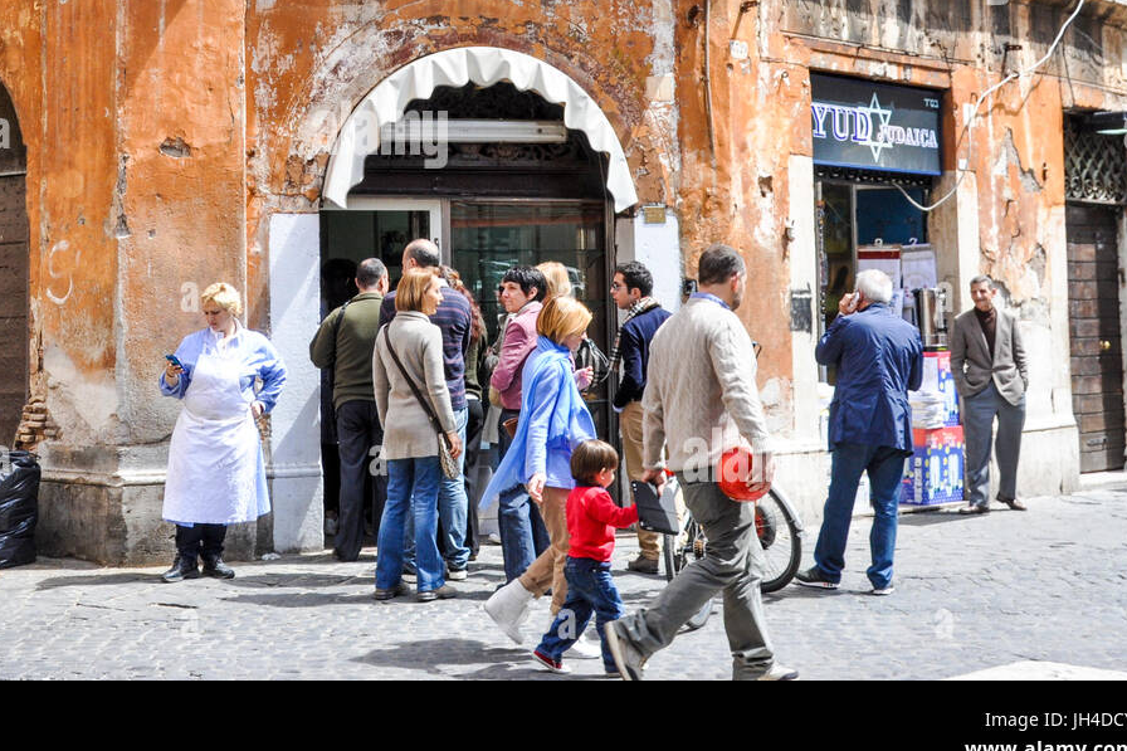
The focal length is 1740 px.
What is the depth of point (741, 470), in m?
6.520
